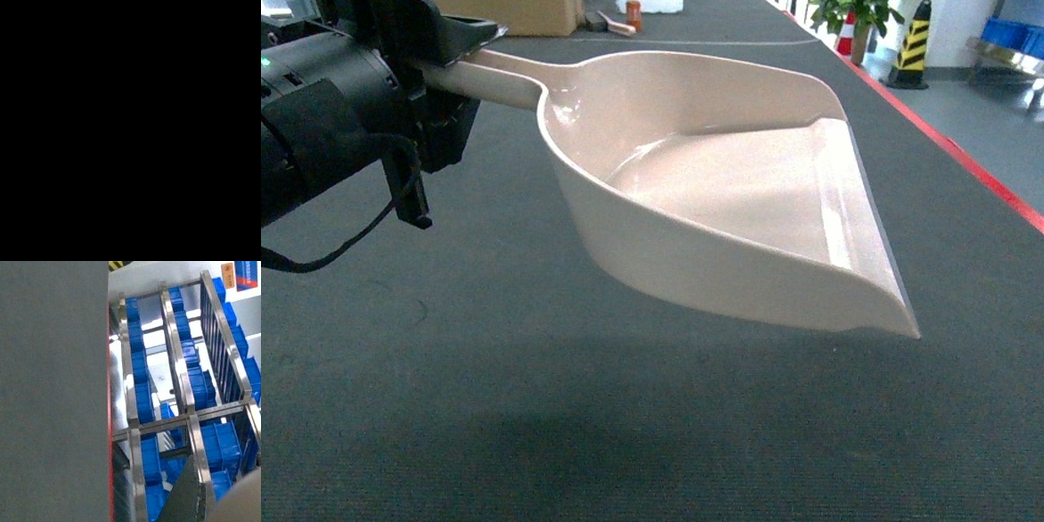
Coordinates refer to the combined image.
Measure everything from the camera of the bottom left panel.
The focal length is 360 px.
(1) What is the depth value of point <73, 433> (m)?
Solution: 0.609
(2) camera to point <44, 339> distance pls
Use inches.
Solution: 23.0
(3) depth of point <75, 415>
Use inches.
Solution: 24.9
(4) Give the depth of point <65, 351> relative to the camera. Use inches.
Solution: 26.3
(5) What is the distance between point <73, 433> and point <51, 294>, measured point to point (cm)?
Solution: 25.4
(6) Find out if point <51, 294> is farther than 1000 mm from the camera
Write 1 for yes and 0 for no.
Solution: 0
